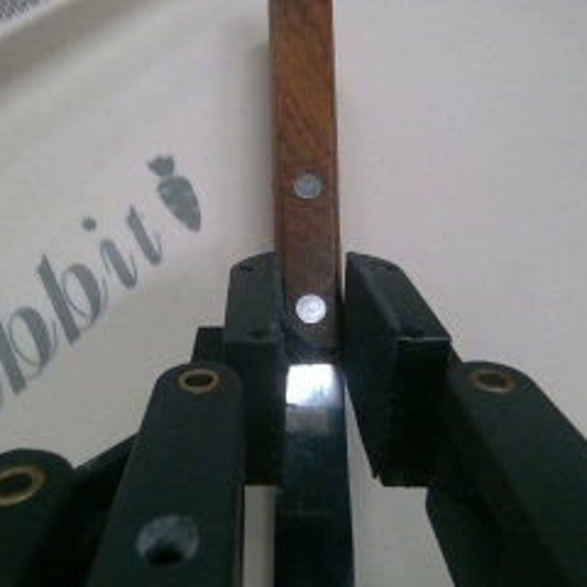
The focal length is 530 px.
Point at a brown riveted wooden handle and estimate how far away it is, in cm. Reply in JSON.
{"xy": [311, 42], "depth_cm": 11.9}
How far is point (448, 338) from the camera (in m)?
0.074
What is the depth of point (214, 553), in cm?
4.7
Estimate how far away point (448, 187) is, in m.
0.152
